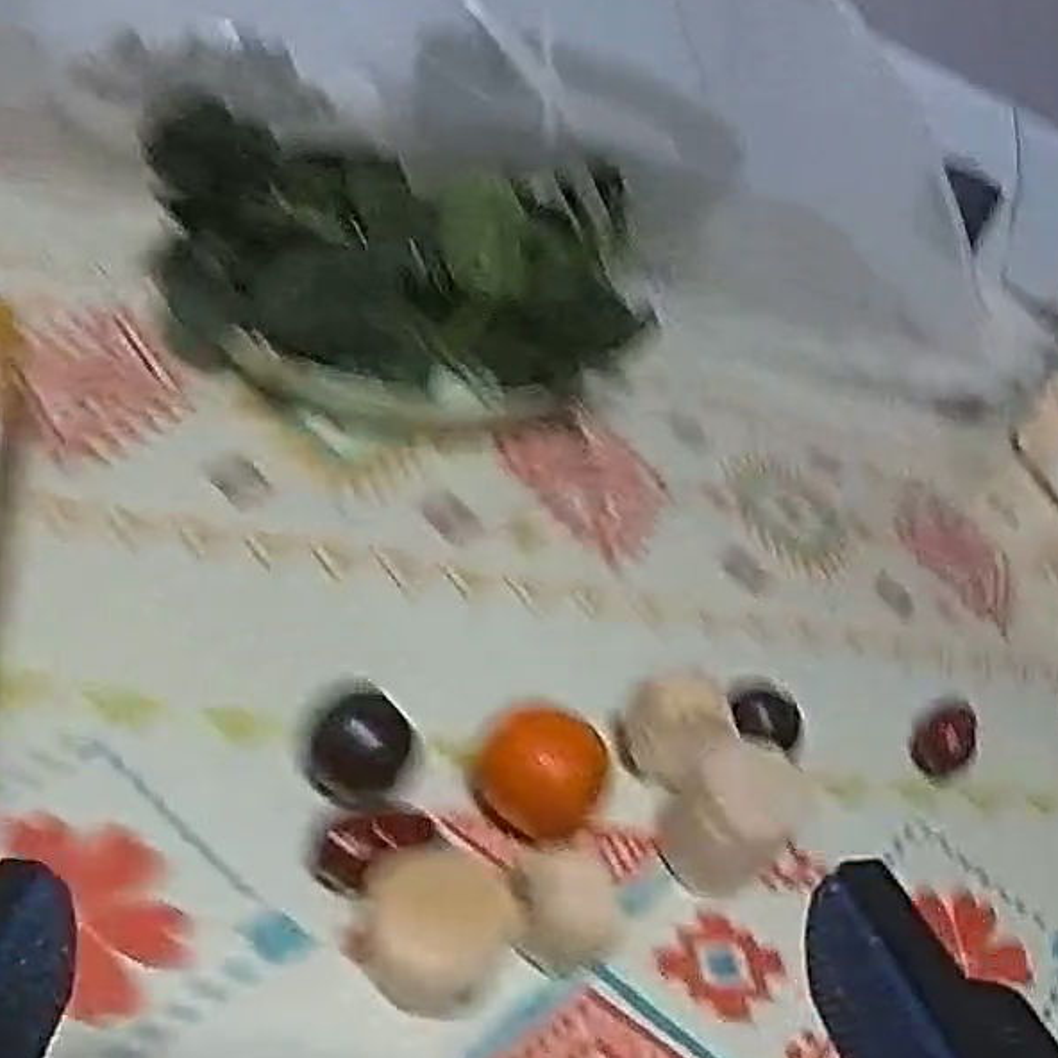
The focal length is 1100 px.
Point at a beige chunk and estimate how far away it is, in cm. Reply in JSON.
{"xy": [438, 924], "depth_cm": 22.6}
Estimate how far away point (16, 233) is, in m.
0.436
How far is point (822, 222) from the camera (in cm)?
55.3
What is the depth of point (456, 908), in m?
0.229
